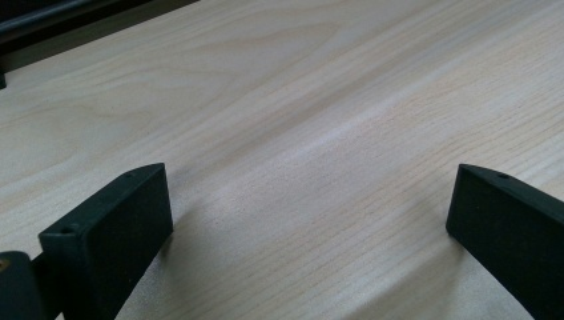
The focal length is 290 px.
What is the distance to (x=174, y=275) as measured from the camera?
11.5 centimetres

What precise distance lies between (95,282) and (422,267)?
4.79 inches

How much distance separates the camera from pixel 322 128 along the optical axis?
16.0cm

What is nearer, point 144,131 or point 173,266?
point 173,266

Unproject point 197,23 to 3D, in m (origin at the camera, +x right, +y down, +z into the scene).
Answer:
(-0.059, -0.095, 0.201)

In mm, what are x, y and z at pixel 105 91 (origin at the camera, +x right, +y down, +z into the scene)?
(-107, -42, 174)

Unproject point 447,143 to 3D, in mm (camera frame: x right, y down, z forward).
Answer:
(89, -9, 154)

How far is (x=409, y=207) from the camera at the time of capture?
5.44 inches

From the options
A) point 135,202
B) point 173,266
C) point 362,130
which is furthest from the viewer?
point 362,130

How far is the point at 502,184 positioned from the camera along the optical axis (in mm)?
81

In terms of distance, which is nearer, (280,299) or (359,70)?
(280,299)

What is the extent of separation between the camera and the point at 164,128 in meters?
0.16

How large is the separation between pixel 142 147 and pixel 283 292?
104 millimetres

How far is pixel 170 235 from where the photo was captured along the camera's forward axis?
0.12 metres

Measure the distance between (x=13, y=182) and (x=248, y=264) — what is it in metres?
0.13

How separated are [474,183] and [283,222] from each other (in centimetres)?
7.9

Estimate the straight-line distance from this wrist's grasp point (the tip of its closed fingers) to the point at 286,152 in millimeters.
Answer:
42

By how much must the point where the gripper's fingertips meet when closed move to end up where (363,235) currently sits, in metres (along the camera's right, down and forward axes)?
(0.028, 0.027, 0.020)

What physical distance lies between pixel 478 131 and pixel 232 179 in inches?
5.34

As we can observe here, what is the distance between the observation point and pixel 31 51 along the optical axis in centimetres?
19.0

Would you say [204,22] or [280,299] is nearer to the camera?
[280,299]

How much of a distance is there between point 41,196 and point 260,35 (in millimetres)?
154

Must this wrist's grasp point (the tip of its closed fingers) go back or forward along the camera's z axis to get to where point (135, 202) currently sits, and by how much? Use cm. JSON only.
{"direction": "back", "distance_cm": 3.2}

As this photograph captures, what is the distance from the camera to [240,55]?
0.609 feet

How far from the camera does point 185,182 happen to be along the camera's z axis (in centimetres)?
14.6

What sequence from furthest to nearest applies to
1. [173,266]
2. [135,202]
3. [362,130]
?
1. [362,130]
2. [173,266]
3. [135,202]

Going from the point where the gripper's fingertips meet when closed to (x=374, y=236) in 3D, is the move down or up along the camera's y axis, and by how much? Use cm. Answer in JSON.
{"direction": "down", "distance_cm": 2.8}
